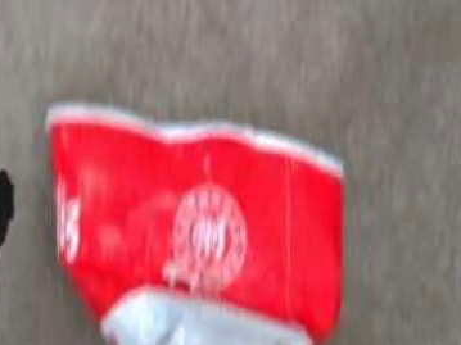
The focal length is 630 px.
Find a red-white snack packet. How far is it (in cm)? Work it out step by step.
Location: (198, 228)
Endpoints: (58, 243), (341, 247)
Apparent size = √((341 - 58)² + (247 - 243)²) = 283 px
True size ≈ 14.8 cm
Depth = focal length · true size / apparent size = 630 · 14.8 / 283 = 32.9 cm
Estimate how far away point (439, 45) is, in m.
0.40
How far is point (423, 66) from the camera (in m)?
0.39
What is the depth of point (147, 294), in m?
0.29
